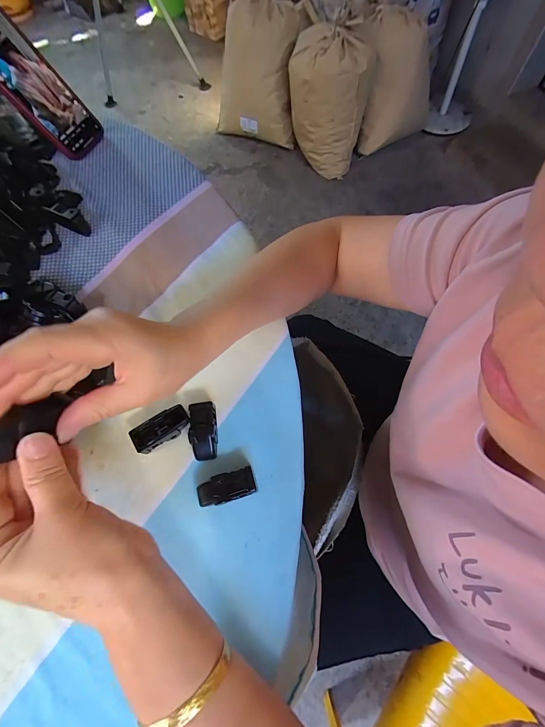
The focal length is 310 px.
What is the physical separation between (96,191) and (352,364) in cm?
49.8

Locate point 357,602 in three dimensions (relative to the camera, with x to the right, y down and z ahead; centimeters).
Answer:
(12.5, 34.7, 42.8)

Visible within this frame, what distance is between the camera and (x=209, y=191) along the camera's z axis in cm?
41.6

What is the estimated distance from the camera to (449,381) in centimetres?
24.4

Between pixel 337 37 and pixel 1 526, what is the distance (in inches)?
71.95

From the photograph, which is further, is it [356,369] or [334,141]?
[334,141]

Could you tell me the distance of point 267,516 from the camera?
25.2 cm

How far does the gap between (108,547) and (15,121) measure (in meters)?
0.589

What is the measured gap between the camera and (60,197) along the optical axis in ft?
1.349

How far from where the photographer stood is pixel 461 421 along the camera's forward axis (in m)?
0.237

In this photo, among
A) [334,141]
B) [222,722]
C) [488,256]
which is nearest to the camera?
[222,722]

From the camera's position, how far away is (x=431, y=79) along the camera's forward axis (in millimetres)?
1747

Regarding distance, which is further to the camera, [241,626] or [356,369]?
[356,369]

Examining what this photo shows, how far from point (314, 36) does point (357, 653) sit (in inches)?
82.38

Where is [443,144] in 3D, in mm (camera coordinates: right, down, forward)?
(991, -1254, 1726)

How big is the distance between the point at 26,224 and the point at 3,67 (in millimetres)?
194

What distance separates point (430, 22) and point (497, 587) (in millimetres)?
2496

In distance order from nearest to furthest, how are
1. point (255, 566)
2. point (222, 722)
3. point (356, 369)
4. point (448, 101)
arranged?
1. point (222, 722)
2. point (255, 566)
3. point (356, 369)
4. point (448, 101)

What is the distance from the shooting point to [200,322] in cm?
25.2

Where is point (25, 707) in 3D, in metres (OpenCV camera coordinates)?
(-0.165, 0.232, 0.210)

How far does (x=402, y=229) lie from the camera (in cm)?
27.3

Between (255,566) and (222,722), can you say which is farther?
(255,566)

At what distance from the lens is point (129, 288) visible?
0.350 meters
